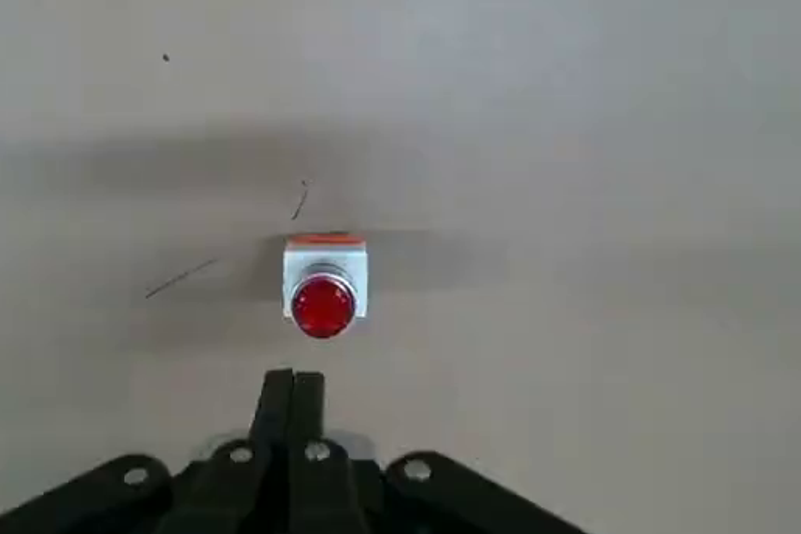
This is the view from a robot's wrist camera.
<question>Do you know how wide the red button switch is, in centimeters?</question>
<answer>About 2.5 cm</answer>
